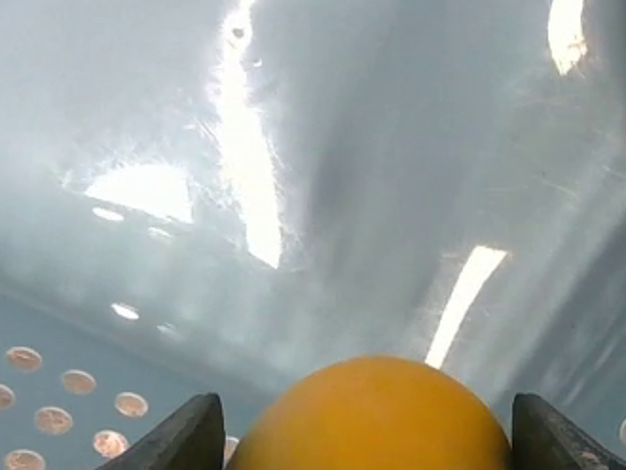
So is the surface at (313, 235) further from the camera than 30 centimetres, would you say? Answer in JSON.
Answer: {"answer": false}
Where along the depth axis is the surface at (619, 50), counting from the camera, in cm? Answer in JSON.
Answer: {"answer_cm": 16.8}
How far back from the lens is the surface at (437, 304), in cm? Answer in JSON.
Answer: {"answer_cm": 20.0}
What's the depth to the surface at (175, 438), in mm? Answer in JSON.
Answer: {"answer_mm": 116}
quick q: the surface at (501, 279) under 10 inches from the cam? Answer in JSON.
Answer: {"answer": true}
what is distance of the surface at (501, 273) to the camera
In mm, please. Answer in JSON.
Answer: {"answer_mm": 195}
